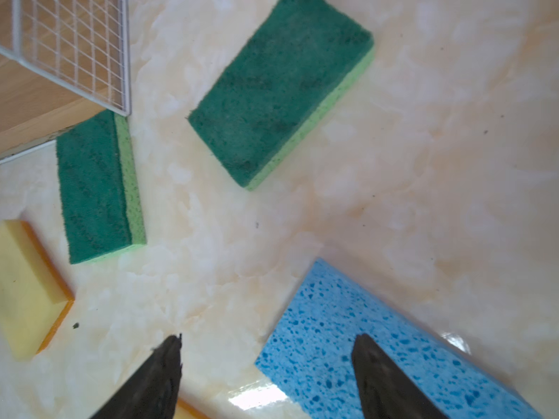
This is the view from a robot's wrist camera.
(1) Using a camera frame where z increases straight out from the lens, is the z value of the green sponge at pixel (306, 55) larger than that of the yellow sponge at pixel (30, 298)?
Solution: no
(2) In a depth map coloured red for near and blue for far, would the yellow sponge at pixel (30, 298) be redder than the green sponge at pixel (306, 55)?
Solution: no
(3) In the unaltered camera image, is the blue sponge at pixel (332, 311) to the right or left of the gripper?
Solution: right
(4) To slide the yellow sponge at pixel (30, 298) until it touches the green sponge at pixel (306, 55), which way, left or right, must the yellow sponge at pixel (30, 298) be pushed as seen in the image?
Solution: right
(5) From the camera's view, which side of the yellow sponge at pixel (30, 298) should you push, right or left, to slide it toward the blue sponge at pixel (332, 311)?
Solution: left
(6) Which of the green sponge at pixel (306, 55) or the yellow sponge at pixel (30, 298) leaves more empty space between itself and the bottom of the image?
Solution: the green sponge
